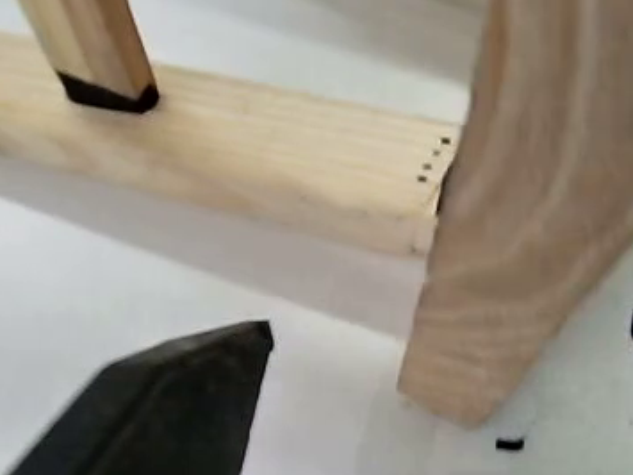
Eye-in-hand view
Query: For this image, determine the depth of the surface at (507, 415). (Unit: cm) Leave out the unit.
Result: 13.9
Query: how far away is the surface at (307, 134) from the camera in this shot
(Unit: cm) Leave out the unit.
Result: 18.5
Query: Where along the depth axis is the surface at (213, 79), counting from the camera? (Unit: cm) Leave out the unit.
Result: 20.5
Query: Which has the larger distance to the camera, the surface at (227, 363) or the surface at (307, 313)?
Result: surface at (307, 313)
